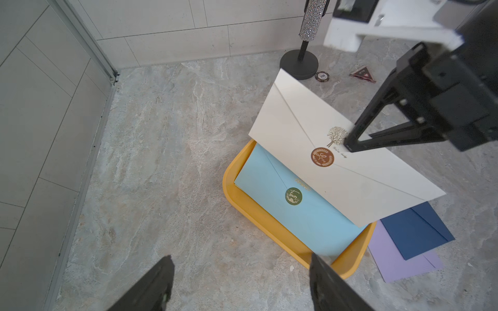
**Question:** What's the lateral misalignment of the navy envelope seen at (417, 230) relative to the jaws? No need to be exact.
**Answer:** 32 centimeters right.

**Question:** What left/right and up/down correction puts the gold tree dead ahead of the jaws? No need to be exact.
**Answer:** 12 centimeters right, 2 centimeters up.

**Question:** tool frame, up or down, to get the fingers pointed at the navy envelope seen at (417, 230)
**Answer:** Down.

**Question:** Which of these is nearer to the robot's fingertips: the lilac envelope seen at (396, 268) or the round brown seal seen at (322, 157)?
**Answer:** The round brown seal.

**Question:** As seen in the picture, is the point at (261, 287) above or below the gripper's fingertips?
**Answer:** Below.

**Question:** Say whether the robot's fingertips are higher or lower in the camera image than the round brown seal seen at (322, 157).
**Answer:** Lower.

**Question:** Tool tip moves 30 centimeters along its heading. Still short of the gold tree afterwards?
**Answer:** Nope.

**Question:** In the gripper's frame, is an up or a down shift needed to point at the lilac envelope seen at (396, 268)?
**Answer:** Down.

